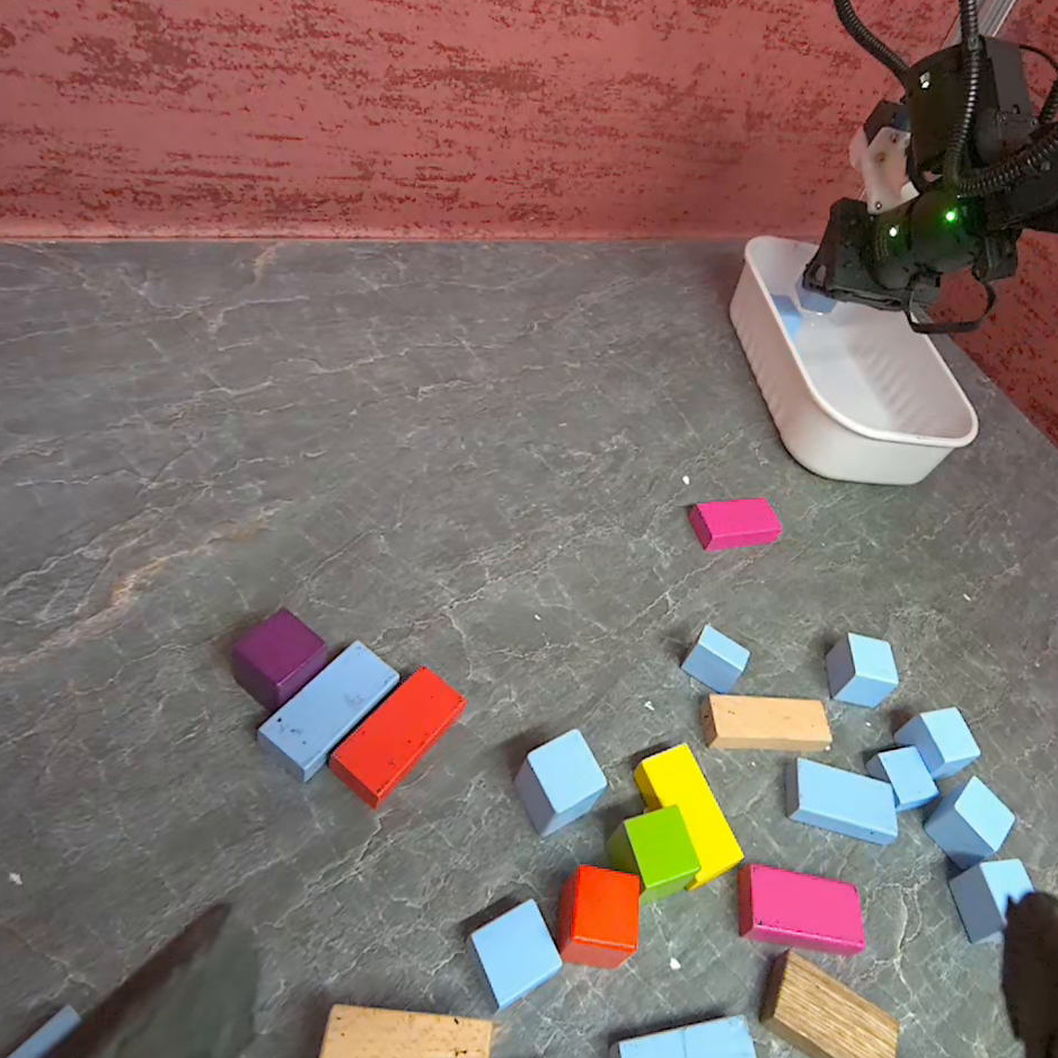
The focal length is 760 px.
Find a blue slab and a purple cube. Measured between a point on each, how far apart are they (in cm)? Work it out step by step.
Blue slab: at (837, 800), depth ≈ 41.6 cm
Purple cube: at (281, 654), depth ≈ 35.0 cm
Gap across the image ≈ 28.7 cm
Depth gap = 41.6 − 35.0 = 6.6 cm
Distance = √(gap across the image² + depth gap²) = √(28.7² + 6.6²) = 29.4 cm
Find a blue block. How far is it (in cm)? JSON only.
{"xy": [349, 687], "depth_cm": 36.5}
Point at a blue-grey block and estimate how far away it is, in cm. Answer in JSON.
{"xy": [972, 823], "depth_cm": 41.9}
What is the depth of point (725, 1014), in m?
0.344
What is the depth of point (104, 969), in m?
0.284
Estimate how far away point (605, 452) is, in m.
0.551
